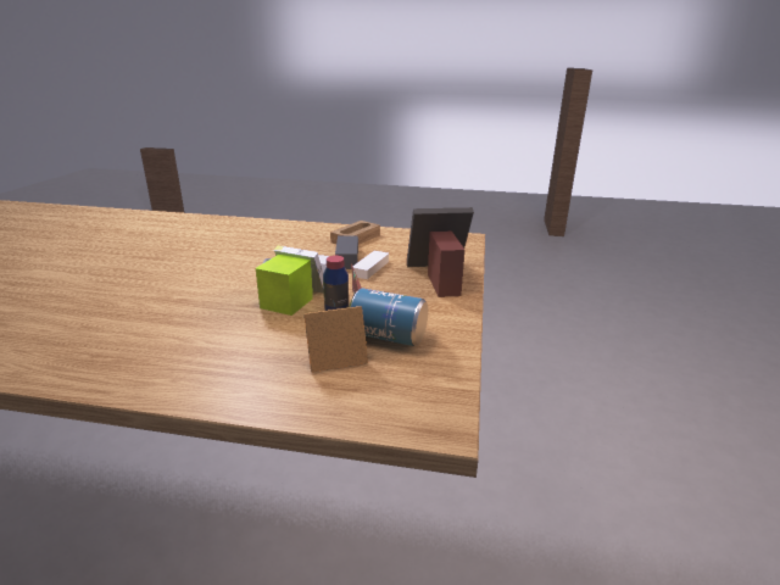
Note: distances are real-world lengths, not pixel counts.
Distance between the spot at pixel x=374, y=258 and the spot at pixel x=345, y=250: 2.5 inches
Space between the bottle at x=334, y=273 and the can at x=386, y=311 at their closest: 1.8 inches
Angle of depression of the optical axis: 26°
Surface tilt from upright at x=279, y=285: 0°
